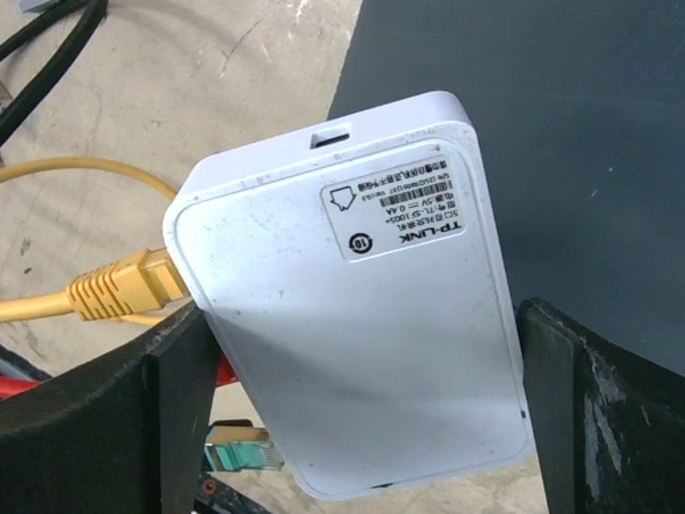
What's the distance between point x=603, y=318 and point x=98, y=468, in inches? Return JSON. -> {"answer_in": 7.7}
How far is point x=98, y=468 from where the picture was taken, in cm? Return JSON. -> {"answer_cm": 8.2}
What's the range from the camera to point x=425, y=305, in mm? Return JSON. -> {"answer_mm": 131}
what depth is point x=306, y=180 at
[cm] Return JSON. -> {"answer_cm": 11.6}
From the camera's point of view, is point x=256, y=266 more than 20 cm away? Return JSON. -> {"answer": false}
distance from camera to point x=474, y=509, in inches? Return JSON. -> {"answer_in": 12.7}
